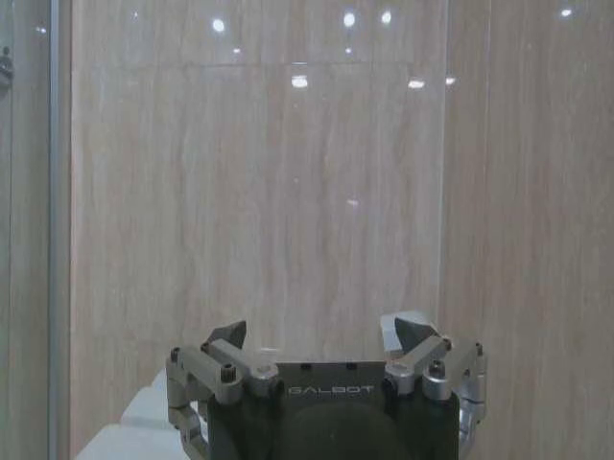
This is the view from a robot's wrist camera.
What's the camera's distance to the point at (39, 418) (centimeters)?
90.3 cm
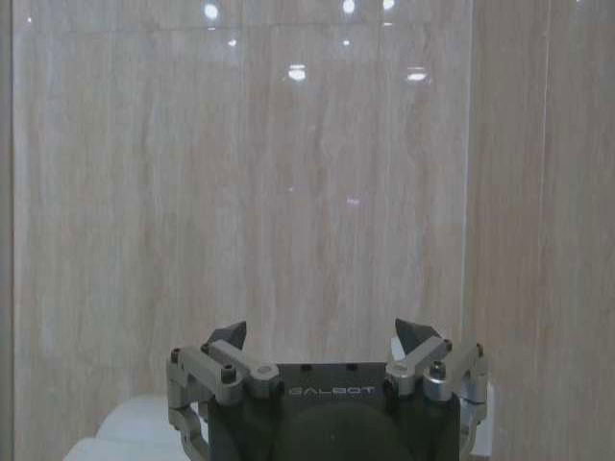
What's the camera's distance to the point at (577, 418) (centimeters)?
32.4 cm
